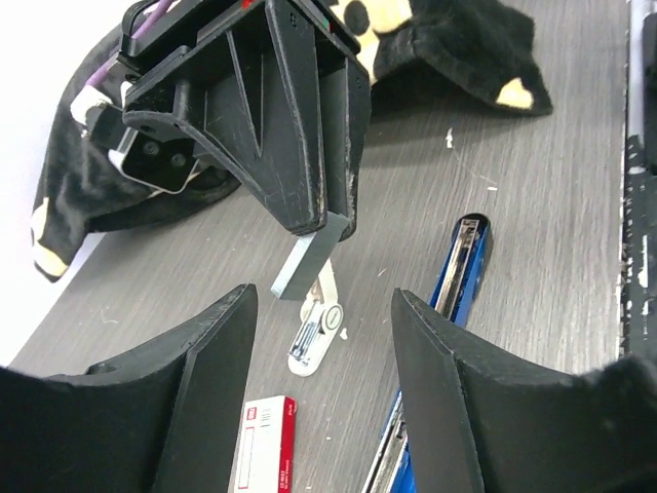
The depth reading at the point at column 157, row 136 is 200 mm.
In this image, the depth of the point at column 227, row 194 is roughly 560 mm.
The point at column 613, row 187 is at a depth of 307 mm.
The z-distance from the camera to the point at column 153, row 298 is 501 mm.
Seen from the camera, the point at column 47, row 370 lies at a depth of 515 mm.
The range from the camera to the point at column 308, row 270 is 137 mm.
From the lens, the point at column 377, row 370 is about 309 mm away.
